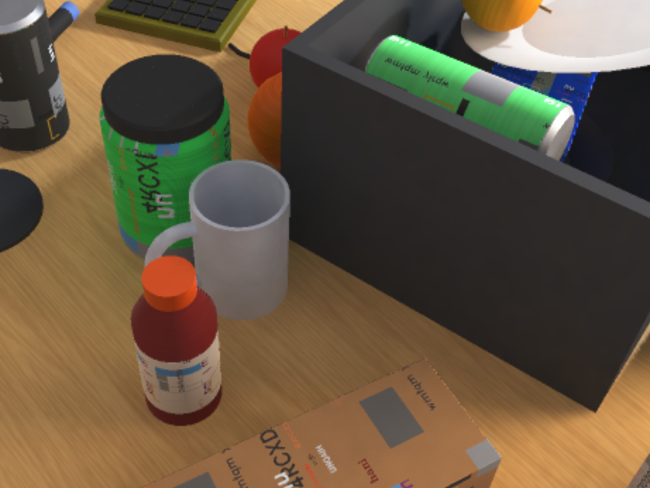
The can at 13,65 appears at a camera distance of 655 mm.
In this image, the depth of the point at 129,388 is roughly 575 mm.
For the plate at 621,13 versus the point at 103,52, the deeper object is the point at 103,52.
